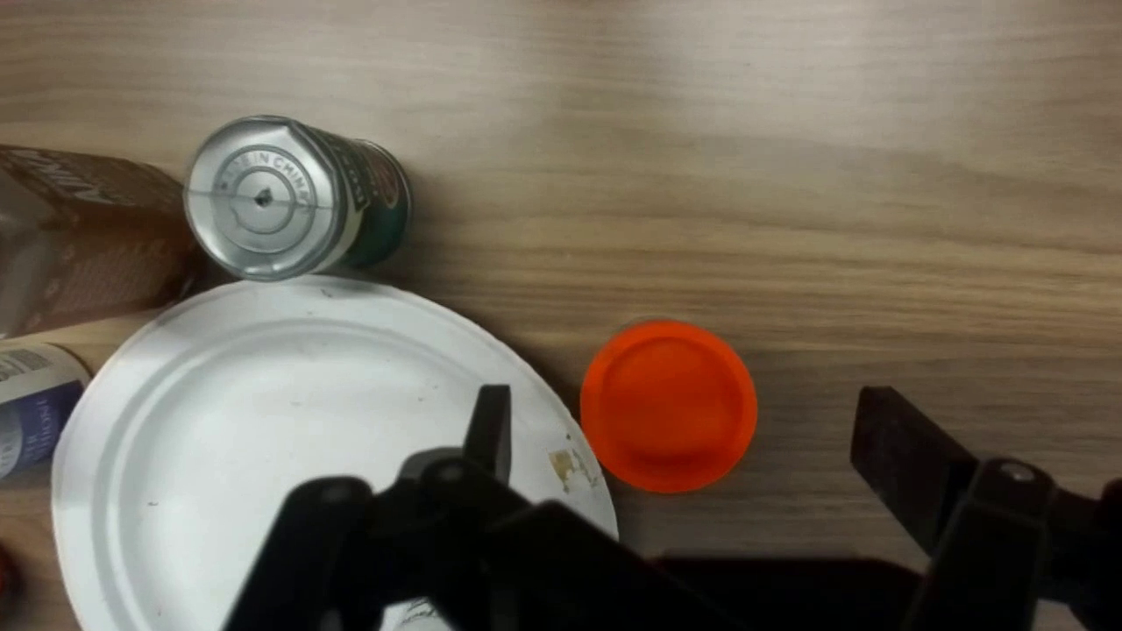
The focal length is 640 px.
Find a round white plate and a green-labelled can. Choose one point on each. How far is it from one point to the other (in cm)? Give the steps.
Round white plate: pixel (305, 378), depth ~ 24.9 cm
Green-labelled can: pixel (298, 195), depth ~ 17.5 cm
Difference across the image ~ 6.3 cm
Depth difference = 24.9 - 17.5 = 7.4 cm
Total distance = sqrt(difference across the image**2 + depth difference**2) = sqrt(6.3**2 + 7.4**2) = 9.7 cm
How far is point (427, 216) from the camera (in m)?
0.237
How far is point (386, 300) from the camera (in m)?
0.220
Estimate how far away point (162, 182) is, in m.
0.233
